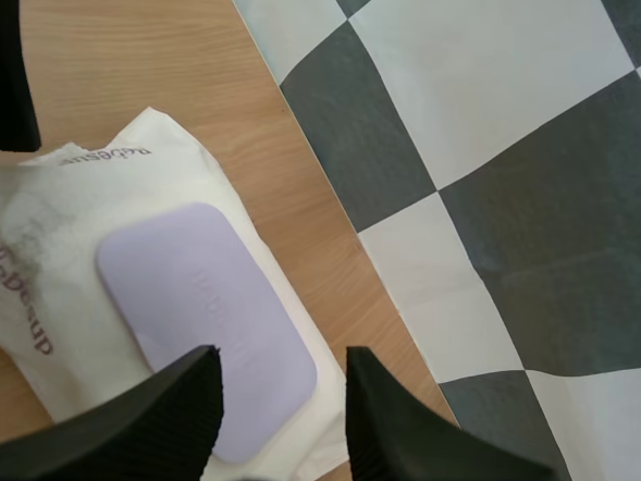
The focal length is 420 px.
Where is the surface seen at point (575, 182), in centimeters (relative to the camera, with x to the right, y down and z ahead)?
(14.8, -3.4, 24.0)

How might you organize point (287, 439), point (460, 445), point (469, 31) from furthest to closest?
point (469, 31)
point (287, 439)
point (460, 445)

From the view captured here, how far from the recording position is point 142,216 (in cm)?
18.7

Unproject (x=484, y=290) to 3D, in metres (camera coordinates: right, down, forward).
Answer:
(0.129, 0.039, 0.327)

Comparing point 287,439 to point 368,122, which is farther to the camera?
point 368,122

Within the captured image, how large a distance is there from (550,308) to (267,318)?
199 mm

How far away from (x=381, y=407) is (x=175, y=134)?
20.4cm

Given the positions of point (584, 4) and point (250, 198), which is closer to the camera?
point (584, 4)

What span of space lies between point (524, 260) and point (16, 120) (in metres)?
0.293

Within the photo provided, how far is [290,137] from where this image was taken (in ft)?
1.230

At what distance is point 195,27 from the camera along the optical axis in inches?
13.77

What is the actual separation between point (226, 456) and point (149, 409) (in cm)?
10.9

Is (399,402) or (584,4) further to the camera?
(584,4)

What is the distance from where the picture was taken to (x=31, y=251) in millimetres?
167

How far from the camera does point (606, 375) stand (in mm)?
263

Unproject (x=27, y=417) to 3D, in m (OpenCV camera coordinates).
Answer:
(-0.135, 0.082, 0.196)

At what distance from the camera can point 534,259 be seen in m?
0.281

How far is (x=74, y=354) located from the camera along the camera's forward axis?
0.162 metres

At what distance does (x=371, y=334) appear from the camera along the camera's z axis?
35.1cm

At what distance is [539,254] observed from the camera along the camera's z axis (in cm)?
27.6

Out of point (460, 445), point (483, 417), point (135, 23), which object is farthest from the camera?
point (483, 417)

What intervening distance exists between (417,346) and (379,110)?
0.211 meters

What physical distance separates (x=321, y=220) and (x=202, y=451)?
269 mm
